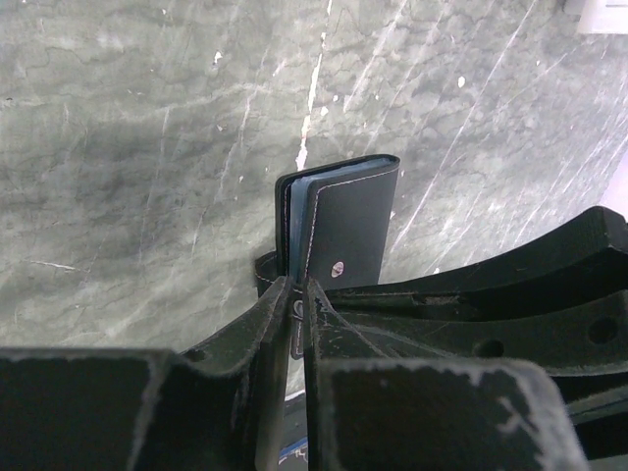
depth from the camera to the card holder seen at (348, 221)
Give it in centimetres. 19.2
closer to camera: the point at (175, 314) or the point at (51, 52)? point at (51, 52)
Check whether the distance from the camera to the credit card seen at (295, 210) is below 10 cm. no
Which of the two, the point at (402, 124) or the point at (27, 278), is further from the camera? point at (402, 124)
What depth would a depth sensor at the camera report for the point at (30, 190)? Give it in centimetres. 12.5
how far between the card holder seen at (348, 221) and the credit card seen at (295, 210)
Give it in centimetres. 3.1
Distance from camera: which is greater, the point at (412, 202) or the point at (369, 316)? point at (412, 202)
